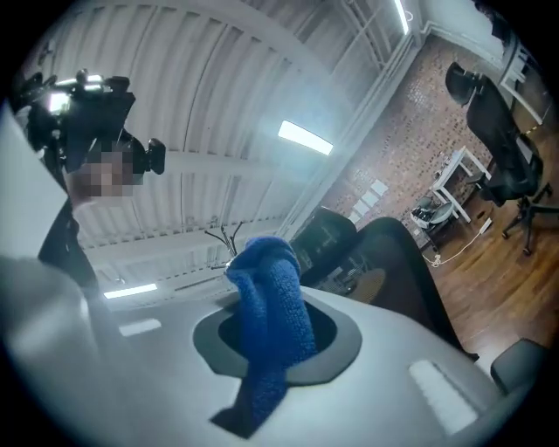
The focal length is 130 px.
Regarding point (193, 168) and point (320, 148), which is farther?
point (320, 148)

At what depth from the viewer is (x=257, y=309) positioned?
0.064 m

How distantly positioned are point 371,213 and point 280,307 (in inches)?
116.70

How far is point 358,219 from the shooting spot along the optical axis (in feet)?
8.479

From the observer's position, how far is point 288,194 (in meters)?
3.317

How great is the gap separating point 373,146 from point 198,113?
3.013 m

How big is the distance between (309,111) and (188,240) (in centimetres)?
323.8

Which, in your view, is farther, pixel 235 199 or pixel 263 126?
pixel 235 199

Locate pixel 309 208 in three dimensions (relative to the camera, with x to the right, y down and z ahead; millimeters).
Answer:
(768, -352, 3427)

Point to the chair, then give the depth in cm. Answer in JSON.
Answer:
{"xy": [393, 262], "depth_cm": 27.0}

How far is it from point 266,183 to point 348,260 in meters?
2.531

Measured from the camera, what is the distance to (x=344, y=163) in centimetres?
258.7

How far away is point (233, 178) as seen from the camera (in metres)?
2.141

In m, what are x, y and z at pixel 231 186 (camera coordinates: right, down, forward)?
(-0.873, -0.629, 2.236)

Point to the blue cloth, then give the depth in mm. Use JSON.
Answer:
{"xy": [272, 301], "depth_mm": 67}

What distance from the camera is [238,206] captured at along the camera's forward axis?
2.697 metres

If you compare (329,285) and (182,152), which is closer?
(329,285)

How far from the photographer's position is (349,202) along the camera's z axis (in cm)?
268.5

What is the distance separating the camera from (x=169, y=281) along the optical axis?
2986mm
